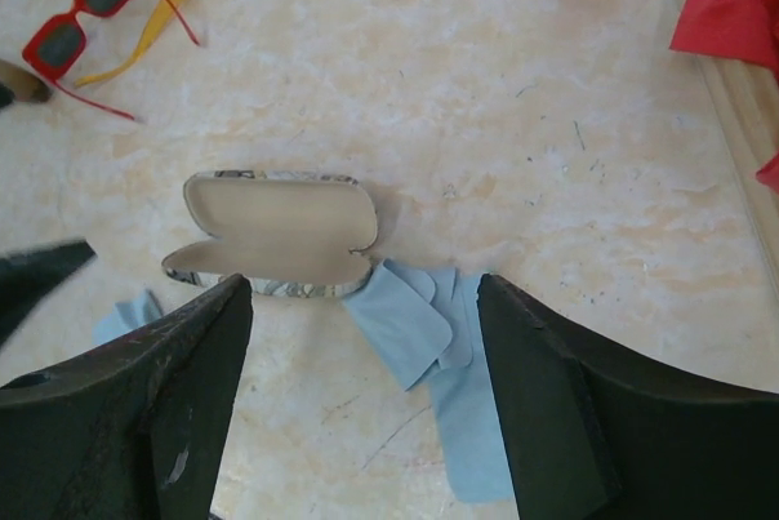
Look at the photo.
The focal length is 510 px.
### Project the fingertip-to-light blue cloth at pixel (129,314) vector onto the approach axis: how long is it?
0.124 metres

### I need to center on the light blue cloth at pixel (129,314). Shift left or right?
Left

